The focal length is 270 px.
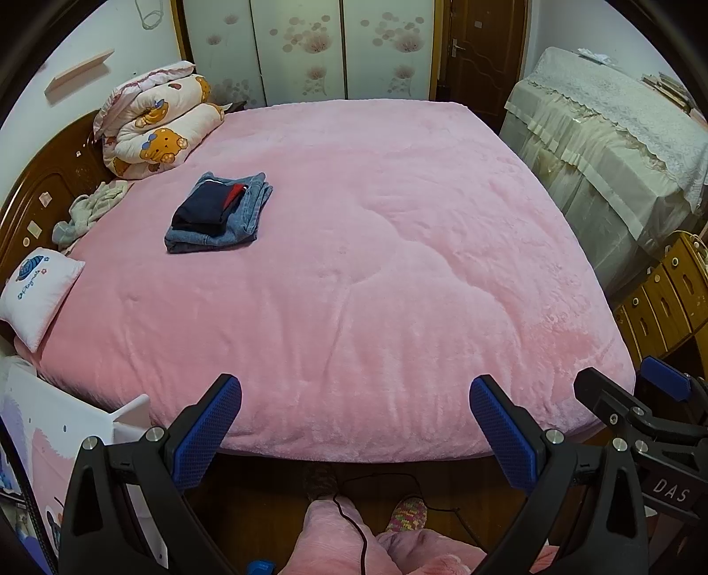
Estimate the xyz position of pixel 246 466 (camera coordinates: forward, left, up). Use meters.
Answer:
(0.797, 0.380, -0.600)

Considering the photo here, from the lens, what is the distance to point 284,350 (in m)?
0.452

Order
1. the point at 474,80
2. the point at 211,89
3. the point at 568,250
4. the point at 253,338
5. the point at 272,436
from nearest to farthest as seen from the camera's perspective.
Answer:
1. the point at 272,436
2. the point at 253,338
3. the point at 568,250
4. the point at 211,89
5. the point at 474,80

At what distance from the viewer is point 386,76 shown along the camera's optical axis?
1.590 meters

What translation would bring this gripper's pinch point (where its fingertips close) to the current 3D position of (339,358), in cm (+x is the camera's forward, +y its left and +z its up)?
(31.0, 1.9, -6.1)

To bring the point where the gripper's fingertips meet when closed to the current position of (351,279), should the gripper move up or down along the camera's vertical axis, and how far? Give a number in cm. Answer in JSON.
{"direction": "up", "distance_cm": 7.5}

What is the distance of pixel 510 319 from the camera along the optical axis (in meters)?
0.463

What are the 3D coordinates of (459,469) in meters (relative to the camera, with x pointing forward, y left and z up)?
(0.740, -0.364, -0.575)

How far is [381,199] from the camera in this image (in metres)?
0.678

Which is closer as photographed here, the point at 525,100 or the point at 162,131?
the point at 162,131

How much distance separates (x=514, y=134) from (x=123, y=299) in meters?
2.289

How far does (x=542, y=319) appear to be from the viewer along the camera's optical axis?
45.3 cm

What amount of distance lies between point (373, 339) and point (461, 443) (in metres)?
0.236

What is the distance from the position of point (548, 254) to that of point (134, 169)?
1.704 m

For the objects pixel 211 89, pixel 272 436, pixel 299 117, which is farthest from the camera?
pixel 211 89

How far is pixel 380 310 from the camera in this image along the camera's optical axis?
0.489 meters

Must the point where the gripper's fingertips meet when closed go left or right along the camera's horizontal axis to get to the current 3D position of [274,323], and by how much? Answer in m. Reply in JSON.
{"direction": "left", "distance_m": 0.140}

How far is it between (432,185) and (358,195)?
0.736 feet

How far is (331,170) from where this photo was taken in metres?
0.779

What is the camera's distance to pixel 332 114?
1140mm

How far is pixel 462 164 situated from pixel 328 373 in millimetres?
802

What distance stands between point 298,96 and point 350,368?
2.276 m

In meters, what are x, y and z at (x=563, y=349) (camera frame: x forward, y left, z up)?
(0.412, -0.418, -0.097)

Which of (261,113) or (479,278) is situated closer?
(479,278)

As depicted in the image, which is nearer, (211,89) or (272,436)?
(272,436)

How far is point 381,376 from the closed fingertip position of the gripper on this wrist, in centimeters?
30.8

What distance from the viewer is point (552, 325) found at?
443 mm
